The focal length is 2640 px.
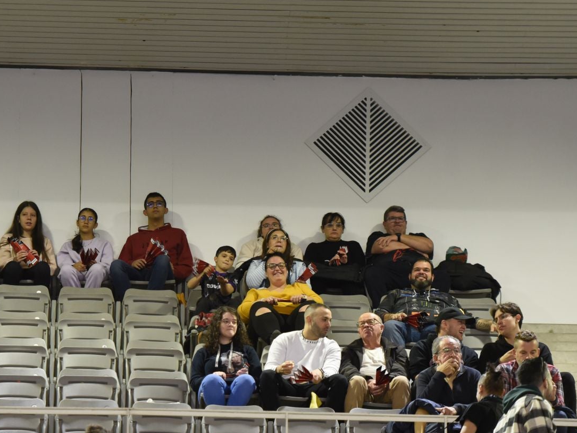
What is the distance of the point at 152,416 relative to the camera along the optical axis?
58.1 ft

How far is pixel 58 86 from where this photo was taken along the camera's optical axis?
26761 mm

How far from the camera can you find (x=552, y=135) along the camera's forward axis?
2708 centimetres

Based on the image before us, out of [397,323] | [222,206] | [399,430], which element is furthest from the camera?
[222,206]

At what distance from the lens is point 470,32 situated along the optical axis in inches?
1008

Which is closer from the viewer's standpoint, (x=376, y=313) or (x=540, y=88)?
(x=376, y=313)

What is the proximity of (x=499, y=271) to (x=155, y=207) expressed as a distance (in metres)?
3.63

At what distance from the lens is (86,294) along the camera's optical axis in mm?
23342

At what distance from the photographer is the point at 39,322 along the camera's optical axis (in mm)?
21925

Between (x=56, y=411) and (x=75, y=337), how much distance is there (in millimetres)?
6169

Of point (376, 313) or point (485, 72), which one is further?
point (485, 72)

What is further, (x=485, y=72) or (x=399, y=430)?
(x=485, y=72)

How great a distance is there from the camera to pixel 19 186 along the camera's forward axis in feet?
86.1

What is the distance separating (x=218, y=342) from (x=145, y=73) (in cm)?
768

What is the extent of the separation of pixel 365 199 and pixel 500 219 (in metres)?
1.38

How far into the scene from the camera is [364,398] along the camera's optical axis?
60.7ft

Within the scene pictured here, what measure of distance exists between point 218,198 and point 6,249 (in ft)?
9.49

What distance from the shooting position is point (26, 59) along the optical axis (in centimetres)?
2648

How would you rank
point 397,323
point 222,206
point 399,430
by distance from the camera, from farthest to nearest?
point 222,206, point 397,323, point 399,430

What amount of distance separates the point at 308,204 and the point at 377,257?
1.92m

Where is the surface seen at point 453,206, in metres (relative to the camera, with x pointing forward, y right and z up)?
(26.81, 1.67, 0.10)

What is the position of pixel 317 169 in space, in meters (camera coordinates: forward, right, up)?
(26.86, 0.30, 0.48)

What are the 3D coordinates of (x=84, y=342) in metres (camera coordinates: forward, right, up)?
(20.68, -1.60, -0.99)
